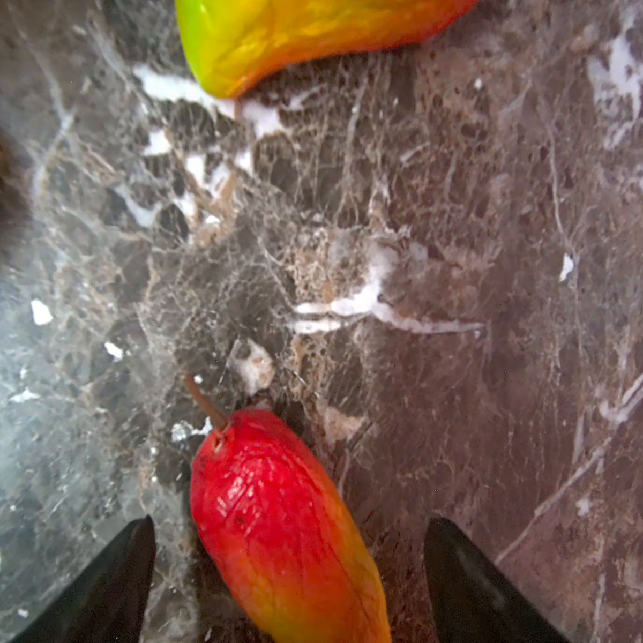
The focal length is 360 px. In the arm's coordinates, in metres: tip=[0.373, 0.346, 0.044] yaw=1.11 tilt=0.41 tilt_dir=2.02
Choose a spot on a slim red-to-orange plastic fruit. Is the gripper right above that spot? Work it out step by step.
Slim red-to-orange plastic fruit: at (278, 532)
Where the gripper would land: (283, 537)
Error right in the picture ≈ -0.002 m
Error up in the picture ≈ 0.004 m
Picture right, in the arm's axes = (cos(yaw), sin(yaw)) = (cos(1.11), sin(1.11)) = (0.445, 0.896)
Picture up, in the arm's axes = (-sin(yaw), cos(yaw)) = (-0.896, 0.445)
Move = error right * picture right + error up * picture up = -0.002 * (0.445, 0.896) + 0.004 * (-0.896, 0.445) = (-0.004, 0.000) m
Goal = tip + move = (0.373, 0.346) + (-0.004, 0.000) = (0.369, 0.346) m
Distance to move = sqrt((-0.004)^2 + 0.000^2) = 0.004 m
Lined up (within 0.02 m)? 0.004 < 0.02, so yes
